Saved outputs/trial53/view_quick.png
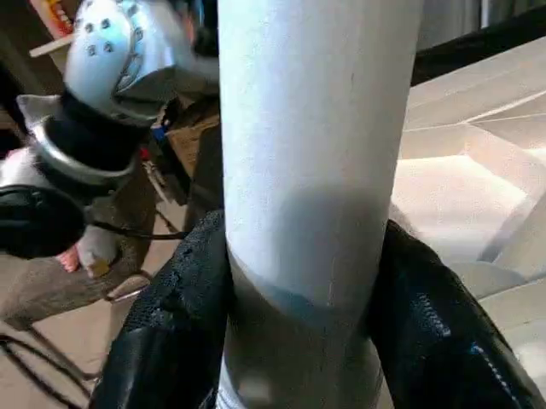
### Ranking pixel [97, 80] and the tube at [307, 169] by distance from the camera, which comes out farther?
Pixel [97, 80].

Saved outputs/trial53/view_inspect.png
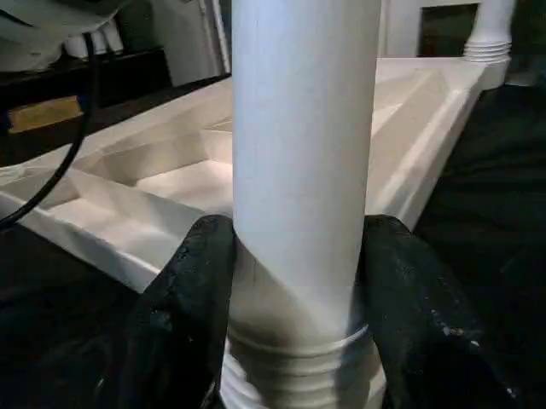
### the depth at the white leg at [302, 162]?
8.5 centimeters.

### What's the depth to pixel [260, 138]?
8.6 centimeters.

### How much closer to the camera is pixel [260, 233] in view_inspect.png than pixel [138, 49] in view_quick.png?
10.3 centimeters.

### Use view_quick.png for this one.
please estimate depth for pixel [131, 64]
19.7 centimeters.

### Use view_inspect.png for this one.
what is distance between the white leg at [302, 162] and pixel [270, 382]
6.4 centimeters.

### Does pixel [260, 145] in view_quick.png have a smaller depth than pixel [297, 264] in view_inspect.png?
Yep.

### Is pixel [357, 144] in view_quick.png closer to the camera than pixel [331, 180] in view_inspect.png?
Yep.

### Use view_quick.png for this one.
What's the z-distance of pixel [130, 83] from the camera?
20.4 centimeters.

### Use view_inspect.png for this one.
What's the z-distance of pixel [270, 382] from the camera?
9.7 centimeters.

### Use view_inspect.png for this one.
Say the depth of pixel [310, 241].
8.8 centimeters.

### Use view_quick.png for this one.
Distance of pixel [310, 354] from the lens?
8.3 centimeters.

